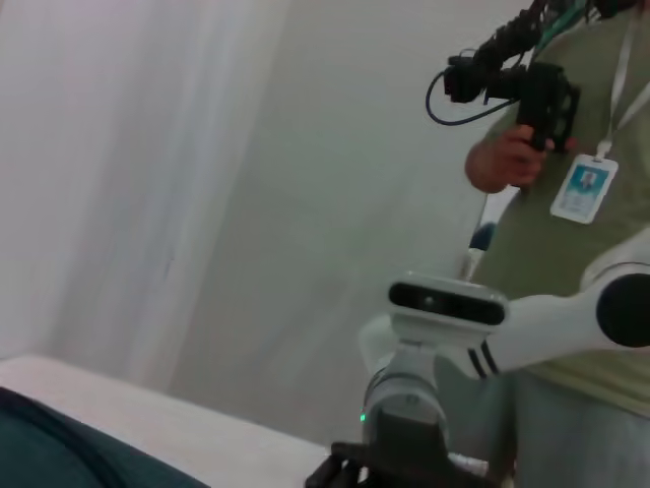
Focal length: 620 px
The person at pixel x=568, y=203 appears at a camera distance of 90.2 cm.
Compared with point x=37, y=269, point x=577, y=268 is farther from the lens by 12.7 cm.
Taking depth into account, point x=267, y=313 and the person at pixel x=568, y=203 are 90.0 cm apart.
